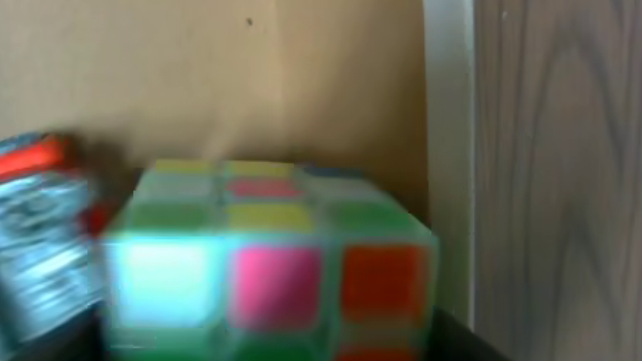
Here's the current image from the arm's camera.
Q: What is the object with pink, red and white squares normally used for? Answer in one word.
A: Playing
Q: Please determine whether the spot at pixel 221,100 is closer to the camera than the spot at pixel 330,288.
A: no
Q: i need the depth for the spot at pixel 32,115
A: 0.149 m
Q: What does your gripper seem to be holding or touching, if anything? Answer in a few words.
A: Apparently a puzzle cube
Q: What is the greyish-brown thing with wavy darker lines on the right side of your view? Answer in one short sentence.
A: It is a surface with a wood-grain pattern.
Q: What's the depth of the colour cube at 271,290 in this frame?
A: 0.080 m
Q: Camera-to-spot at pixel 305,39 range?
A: 0.178 m
